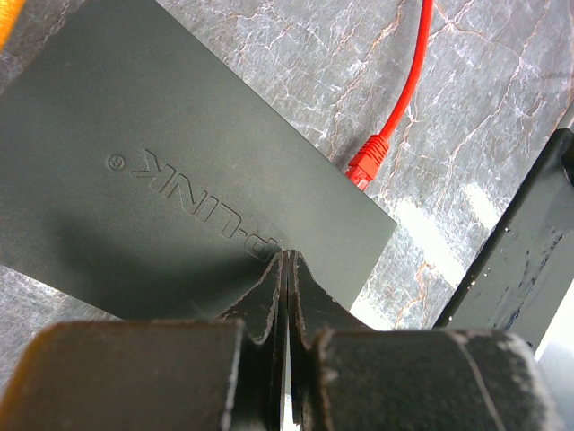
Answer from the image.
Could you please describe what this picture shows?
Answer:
A dark gripper reaches over a flat dark panel with raised lettering, with a red cable beside it and another dark object at the right, all on a grey marbled surface.
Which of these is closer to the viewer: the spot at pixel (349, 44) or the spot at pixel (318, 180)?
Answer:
It's the spot at pixel (318, 180).
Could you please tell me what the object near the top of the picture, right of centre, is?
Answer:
A red cable with a plug
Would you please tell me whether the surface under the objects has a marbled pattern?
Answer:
Yes, the surface has a grey marbled pattern.
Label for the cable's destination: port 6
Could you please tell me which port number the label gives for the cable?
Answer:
The label gives port 6.
